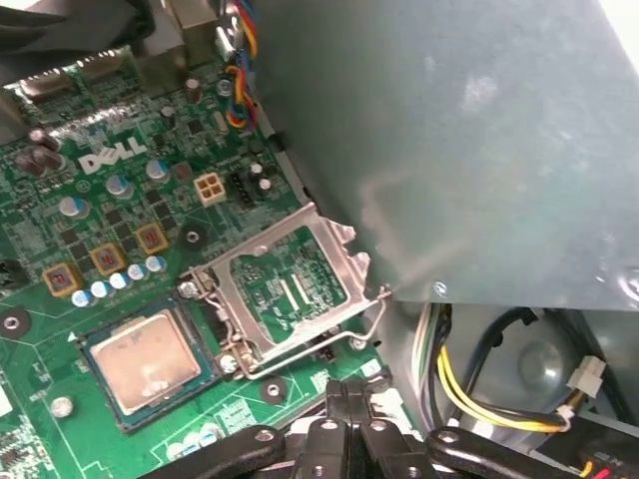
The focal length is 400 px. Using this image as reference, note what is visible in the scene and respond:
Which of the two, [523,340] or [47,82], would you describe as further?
[523,340]

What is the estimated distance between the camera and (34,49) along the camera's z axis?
0.378 ft

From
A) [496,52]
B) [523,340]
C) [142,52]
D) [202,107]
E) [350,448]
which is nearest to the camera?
[496,52]

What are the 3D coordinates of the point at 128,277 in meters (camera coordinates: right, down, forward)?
(-0.078, 0.013, 0.159)

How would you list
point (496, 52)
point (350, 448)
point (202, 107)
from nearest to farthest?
point (496, 52) < point (350, 448) < point (202, 107)

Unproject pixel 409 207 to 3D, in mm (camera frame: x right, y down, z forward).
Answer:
(26, -11, 116)

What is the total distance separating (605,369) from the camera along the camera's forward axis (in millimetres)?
207

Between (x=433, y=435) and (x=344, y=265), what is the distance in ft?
0.234

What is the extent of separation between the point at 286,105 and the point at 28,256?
120 mm

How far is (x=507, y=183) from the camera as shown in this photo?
0.078m

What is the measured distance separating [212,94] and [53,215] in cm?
8.5

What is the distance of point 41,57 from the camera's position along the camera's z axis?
0.116m

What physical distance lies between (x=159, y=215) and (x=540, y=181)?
0.146 m

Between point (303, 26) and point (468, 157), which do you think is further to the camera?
point (303, 26)

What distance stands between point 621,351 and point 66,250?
0.261 metres

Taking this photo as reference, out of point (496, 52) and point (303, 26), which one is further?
point (303, 26)

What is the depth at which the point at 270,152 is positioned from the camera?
18.4 centimetres

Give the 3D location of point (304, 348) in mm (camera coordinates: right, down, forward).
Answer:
(-7, 47, 177)

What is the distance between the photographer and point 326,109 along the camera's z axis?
0.443ft

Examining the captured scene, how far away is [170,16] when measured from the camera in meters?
0.151

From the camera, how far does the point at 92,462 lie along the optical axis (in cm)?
15.2

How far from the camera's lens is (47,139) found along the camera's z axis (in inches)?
6.05

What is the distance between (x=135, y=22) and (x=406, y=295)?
126mm
